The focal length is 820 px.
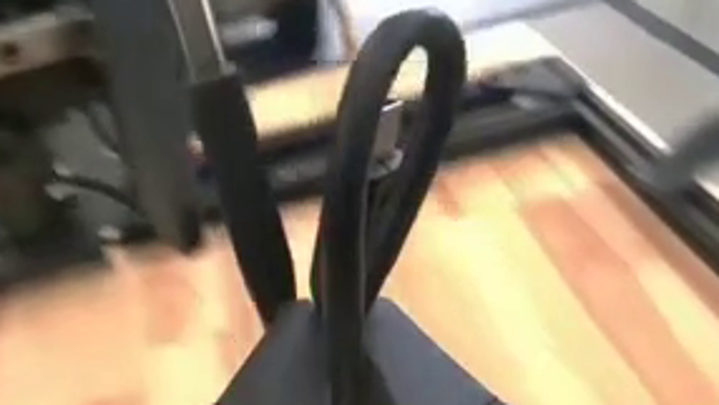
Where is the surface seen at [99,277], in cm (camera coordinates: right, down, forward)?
(-16.7, 4.8, 50.5)

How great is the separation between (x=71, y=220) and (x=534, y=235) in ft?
0.952

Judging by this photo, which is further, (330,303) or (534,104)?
(534,104)

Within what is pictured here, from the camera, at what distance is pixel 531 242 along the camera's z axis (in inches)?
18.58

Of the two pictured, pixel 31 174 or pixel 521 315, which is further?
pixel 31 174

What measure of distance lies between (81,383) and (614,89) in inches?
81.59

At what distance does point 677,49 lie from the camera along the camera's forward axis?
2424 mm

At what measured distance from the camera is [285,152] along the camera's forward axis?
1.867 feet

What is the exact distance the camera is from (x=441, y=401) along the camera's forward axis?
0.077 m

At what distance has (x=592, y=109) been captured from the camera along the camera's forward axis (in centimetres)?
54.8

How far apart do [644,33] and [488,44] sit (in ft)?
6.636

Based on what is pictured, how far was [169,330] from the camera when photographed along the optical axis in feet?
1.489

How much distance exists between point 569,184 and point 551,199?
0.059ft

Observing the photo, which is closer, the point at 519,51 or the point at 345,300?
the point at 345,300

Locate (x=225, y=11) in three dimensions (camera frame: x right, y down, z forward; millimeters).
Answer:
(-32, -45, 190)

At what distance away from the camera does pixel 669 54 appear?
2.403 meters

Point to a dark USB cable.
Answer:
(240, 182)

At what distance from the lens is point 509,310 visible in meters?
0.430
